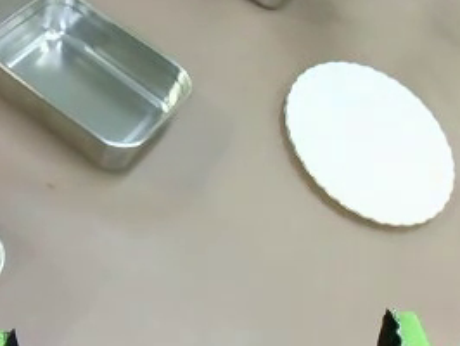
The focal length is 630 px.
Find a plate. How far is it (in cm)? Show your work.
Location: (369, 140)
Endpoints: (302, 74), (439, 211)
Size in pixels = sqrt((439 - 302)^2 + (211 - 74)^2) = 194 px
True size: about 22.7 cm
Depth = focal length * true size / size in pixels = 630 * 22.7 / 194 = 73.7 cm
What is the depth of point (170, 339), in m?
0.521
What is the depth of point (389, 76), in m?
0.793
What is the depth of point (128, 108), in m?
0.636
